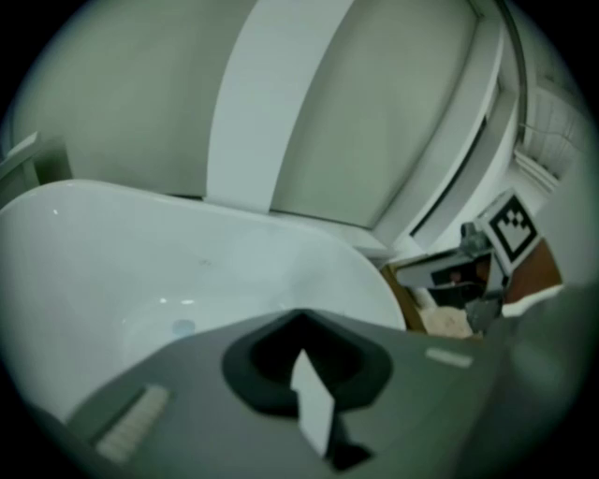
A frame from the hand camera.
What distance separates the stopper at x=183, y=326 from the camera, in inches? Just the number.
15.5
So how far away from us is the point at x=284, y=266 in this picture, in inches? Just the number.
21.9
i need the depth for the point at x=237, y=242
In inches, please. Just the number.
17.1
Looking at this photo, is the point at x=287, y=250 or the point at x=247, y=206 farther from where the picture was taken?
point at x=287, y=250
Compute the depth of the point at x=173, y=288 in camera coordinates. In inches, please. Just the number.
16.5
